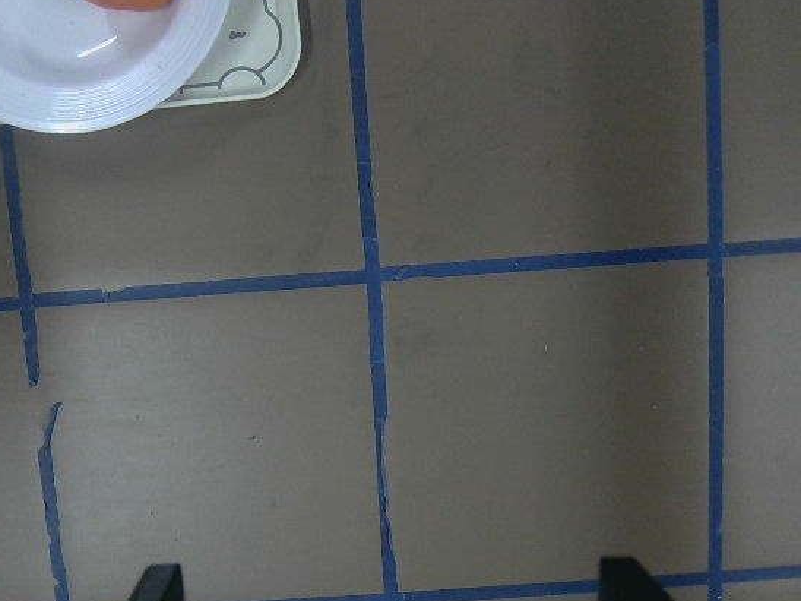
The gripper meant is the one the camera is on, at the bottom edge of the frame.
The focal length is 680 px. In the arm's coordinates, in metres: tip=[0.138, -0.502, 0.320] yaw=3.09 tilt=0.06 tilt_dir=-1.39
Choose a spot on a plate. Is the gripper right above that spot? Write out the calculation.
Plate: at (46, 60)
Spot straight below the gripper: (361, 386)
Offset right in the picture ≈ -0.210 m
Offset up in the picture ≈ 0.227 m
Picture right, in the arm's axes = (cos(yaw), sin(yaw)) = (cos(3.09), sin(3.09)) = (-0.999, 0.052)
Picture up, in the arm's axes = (-sin(yaw), cos(yaw)) = (-0.052, -0.999)
Move = offset right × picture right + offset up × picture up = -0.210 × (-0.999, 0.052) + 0.227 × (-0.052, -0.999) = (0.198, -0.238) m
New position = tip + move = (0.138, -0.502) + (0.198, -0.238) = (0.336, -0.740) m
Length of the move = √(0.198² + (-0.238)²) = 0.310 m
Lined up (within 0.02 m)? 0.310 ≥ 0.02, so no
